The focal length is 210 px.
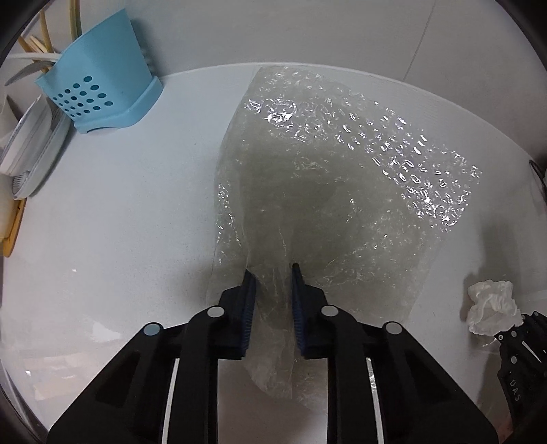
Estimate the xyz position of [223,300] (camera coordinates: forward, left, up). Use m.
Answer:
(0.088, 0.022, -0.034)

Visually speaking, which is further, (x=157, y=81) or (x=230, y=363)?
(x=157, y=81)

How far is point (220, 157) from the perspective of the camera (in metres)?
0.159

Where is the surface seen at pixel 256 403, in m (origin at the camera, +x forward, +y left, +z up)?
(0.105, 0.010, -0.122)

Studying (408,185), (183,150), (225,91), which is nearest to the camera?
(408,185)

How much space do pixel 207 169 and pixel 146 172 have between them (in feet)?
0.203

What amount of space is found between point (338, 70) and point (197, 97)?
17.0cm

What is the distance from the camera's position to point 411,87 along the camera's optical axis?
0.630 ft

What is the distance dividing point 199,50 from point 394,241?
28.6 centimetres

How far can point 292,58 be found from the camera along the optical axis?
7.62 inches

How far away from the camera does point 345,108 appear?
0.561 feet

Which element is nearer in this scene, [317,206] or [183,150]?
[317,206]

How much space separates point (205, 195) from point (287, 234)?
67mm

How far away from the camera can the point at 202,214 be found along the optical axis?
14.5 centimetres

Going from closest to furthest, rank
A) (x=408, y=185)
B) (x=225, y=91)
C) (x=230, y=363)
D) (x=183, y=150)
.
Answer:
(x=230, y=363) → (x=408, y=185) → (x=183, y=150) → (x=225, y=91)

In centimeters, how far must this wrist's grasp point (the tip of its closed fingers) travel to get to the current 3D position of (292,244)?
2.6

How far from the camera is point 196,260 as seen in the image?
13.5 centimetres

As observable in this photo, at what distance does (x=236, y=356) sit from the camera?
6.6 cm

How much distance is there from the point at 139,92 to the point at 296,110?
0.585 ft

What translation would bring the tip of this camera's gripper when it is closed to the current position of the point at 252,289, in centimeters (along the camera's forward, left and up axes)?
(-2.8, 0.9, 0.2)

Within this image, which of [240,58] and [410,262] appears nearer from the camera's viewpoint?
[410,262]

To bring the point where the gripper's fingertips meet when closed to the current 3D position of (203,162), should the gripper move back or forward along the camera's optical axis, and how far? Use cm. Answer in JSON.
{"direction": "forward", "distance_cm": 2.9}

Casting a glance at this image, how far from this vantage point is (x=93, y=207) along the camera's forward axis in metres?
0.155

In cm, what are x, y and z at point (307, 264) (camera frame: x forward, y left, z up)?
(12.9, -2.3, -2.5)

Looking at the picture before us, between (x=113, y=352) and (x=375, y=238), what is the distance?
0.228 meters

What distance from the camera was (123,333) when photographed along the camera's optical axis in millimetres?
120

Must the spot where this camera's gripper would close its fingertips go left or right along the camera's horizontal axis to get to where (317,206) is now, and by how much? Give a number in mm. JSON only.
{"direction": "right", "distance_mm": 31}
